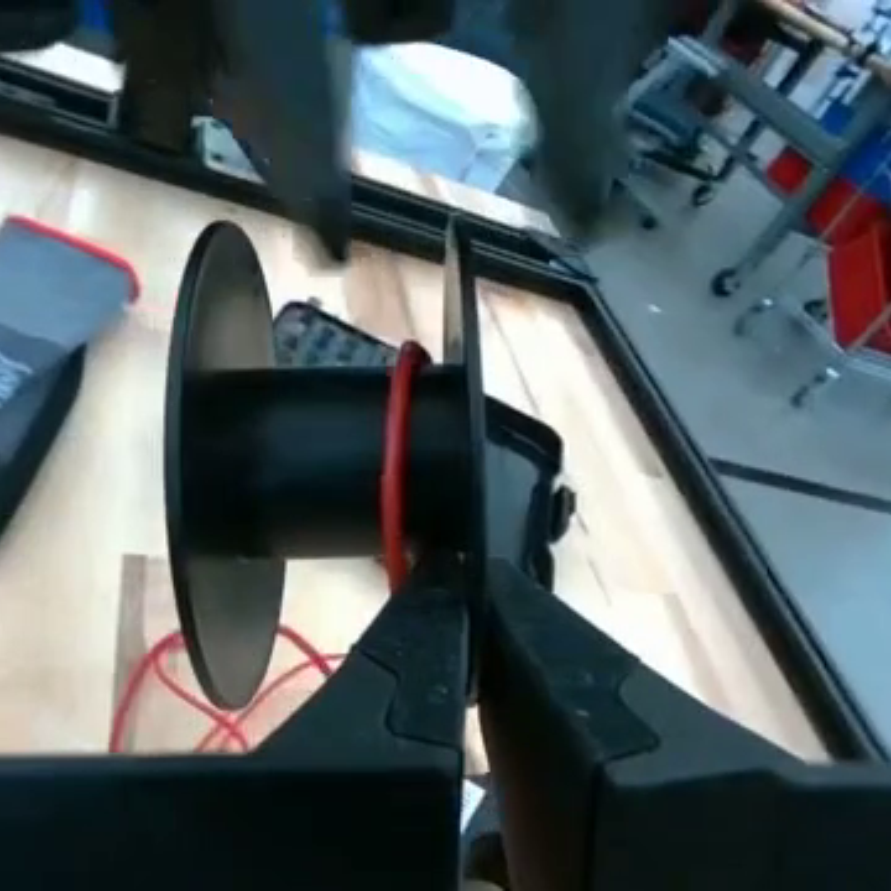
[request] Move the jaws to point at the black spool at (305, 459): how far each way?
[reply] To face the black spool at (305, 459) head-on, the hand should translate 2.5 cm to the left and 1.0 cm up.
[request] What's the remaining forward stroke to the black spool at (305, 459)?
[reply] Only counting the approach direction, the black spool at (305, 459) is forward of the fingertip plane by 2.2 cm.
